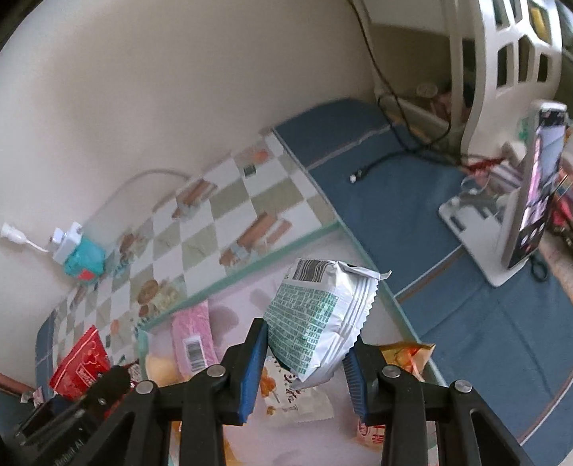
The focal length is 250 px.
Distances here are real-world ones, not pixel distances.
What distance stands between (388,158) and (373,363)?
30.4 cm

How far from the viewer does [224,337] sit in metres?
0.248

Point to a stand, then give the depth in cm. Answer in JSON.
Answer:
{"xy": [492, 250], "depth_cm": 19.1}

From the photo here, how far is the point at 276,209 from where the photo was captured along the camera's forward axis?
1.070ft

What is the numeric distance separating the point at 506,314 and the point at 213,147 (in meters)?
0.524

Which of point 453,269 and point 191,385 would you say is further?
point 453,269

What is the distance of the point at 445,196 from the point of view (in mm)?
249

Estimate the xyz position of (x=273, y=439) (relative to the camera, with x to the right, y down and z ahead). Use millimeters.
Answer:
(-16, 191, 169)

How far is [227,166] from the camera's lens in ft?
1.401

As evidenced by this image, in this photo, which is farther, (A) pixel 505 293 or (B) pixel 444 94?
(B) pixel 444 94

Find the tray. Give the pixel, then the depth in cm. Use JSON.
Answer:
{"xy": [256, 271], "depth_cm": 26.4}

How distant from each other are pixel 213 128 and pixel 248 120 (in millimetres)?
68

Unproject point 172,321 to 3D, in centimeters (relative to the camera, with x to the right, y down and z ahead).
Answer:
(-13.3, 9.7, 24.6)

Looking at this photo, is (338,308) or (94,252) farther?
(94,252)

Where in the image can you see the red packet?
(81, 366)

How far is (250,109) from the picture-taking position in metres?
0.425

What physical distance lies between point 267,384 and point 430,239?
0.719ft

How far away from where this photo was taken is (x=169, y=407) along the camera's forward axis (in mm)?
59

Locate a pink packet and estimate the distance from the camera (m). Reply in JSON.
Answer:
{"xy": [195, 338], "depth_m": 0.222}

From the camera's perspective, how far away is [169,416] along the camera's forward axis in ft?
0.193

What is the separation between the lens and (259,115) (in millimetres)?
440
